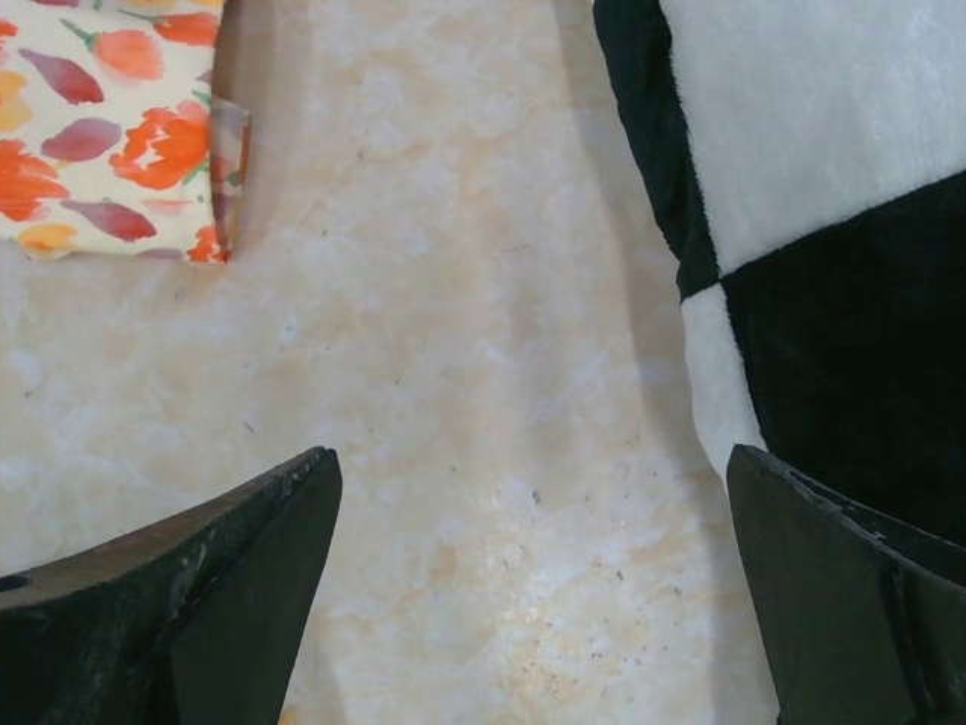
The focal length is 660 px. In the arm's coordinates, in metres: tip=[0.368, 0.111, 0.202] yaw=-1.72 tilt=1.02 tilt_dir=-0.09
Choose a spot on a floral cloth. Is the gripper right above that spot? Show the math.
Floral cloth: at (80, 144)
Where the gripper would land: (572, 461)
Offset right in the picture ≈ -0.228 m
Offset up in the picture ≈ 0.147 m
Picture right, in the arm's axes = (cos(yaw), sin(yaw)) = (cos(-1.72), sin(-1.72)) = (-0.149, -0.989)
Picture up, in the arm's axes = (-sin(yaw), cos(yaw)) = (0.989, -0.149)
Move = offset right × picture right + offset up × picture up = -0.228 × (-0.149, -0.989) + 0.147 × (0.989, -0.149) = (0.179, 0.204) m
New position = tip + move = (0.368, 0.111) + (0.179, 0.204) = (0.547, 0.315) m
Distance to move = √(0.179² + 0.204²) = 0.271 m
Lined up (within 0.02 m)? 0.271 ≥ 0.02, so no
